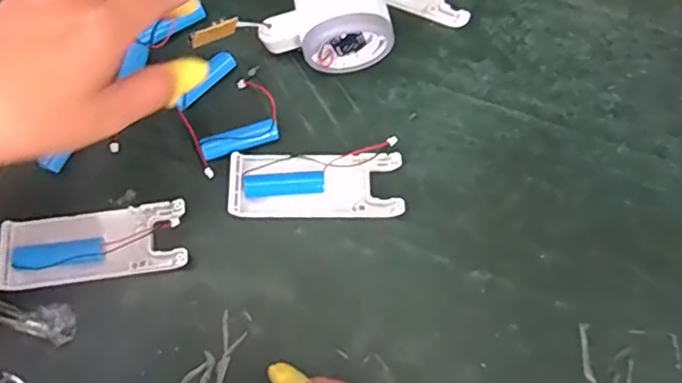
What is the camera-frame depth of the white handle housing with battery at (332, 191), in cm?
37.3
